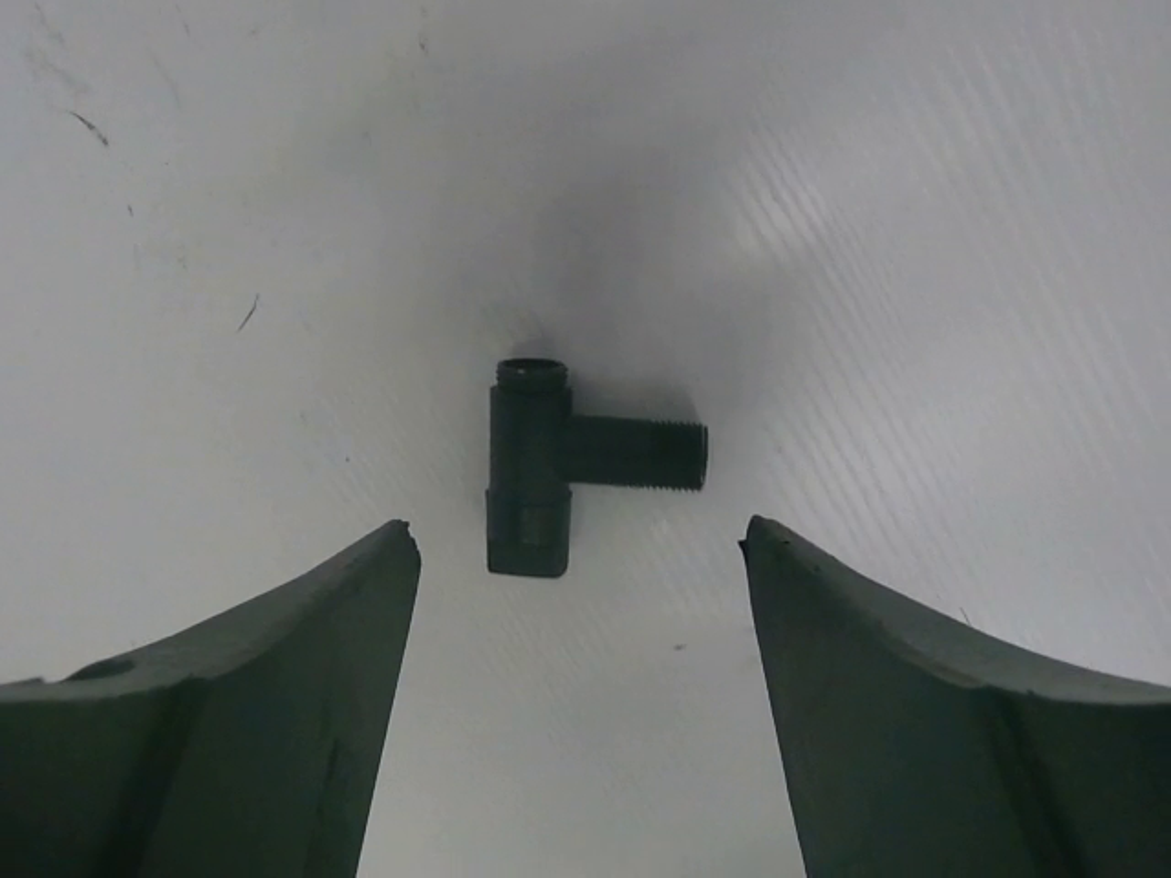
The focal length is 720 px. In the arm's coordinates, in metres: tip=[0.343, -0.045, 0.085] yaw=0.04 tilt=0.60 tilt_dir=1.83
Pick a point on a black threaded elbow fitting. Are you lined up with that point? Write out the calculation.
Black threaded elbow fitting: at (546, 447)
Spot straight below the gripper: (612, 451)
Offset right in the image ~ -0.018 m
Offset up in the image ~ 0.003 m
Image right, in the arm's axes = (cos(yaw), sin(yaw)) = (cos(0.04), sin(0.04)) = (0.999, 0.040)
Image up, in the arm's axes = (-sin(yaw), cos(yaw)) = (-0.040, 0.999)
Move = offset right * image right + offset up * image up = -0.018 * (0.999, 0.040) + 0.003 * (-0.040, 0.999) = (-0.018, 0.002) m
New position = tip + move = (0.343, -0.045) + (-0.018, 0.002) = (0.325, -0.043) m
Distance to move = sqrt((-0.018)**2 + 0.002**2) = 0.018 m
Lined up (within 0.02 m)? 0.018 < 0.02, so yes
